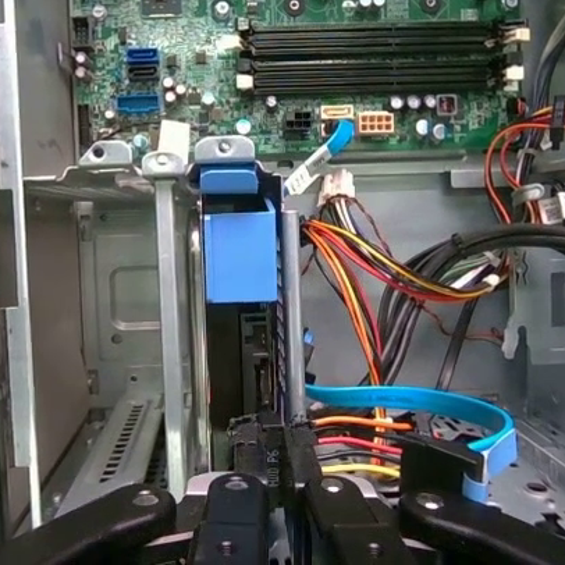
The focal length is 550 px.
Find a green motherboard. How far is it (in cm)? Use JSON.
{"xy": [267, 18], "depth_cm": 30.1}
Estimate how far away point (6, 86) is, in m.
0.149
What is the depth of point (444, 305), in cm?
31.8
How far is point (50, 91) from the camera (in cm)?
26.6
